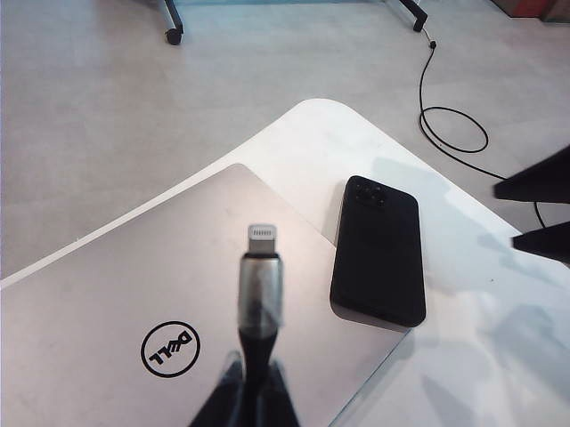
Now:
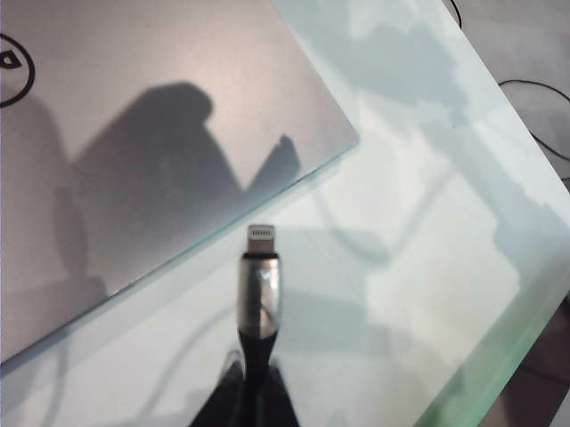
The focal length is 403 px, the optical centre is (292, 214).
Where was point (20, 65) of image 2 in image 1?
[191, 339]
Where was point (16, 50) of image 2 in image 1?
[187, 329]
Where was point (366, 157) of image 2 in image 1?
[425, 329]
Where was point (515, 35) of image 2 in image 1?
[542, 127]
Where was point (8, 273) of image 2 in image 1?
out of view
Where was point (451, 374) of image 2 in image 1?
out of view
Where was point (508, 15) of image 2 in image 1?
[528, 112]
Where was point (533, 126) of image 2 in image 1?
out of view
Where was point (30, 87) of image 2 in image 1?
[199, 352]
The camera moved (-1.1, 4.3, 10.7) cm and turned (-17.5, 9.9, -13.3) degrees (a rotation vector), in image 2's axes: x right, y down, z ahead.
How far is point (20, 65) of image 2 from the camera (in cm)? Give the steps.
Match in image 1: (191, 339)
Lens distortion: small
Without the rotation = (191, 339) rotated by (17.5, -9.9, 13.3) degrees = (105, 182)
Disparity in y = 182 - 65 = 117 px
Pixels from centre = 182 - 214 = -32 px
Depth = (focal length * move down - pixels from centre * move ahead) / disparity = (403 * 4.3 - (-32) * 10.7) / 117 = (1732.9 - (-342.4)) / 117 = 2075.3 / 117 = 17.7 cm
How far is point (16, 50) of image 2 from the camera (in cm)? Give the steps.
Match in image 1: (187, 329)
Lens distortion: small
Without the rotation = (187, 329) rotated by (17.5, -9.9, 13.3) degrees = (102, 171)
Disparity in y = 171 - 50 = 121 px
Pixels from centre = 171 - 214 = -43 px
Depth = (focal length * move down - pixels from centre * move ahead) / disparity = (403 * 4.3 - (-43) * 10.7) / 121 = (1732.9 - (-460.1)) / 121 = 2193 / 121 = 18.1 cm
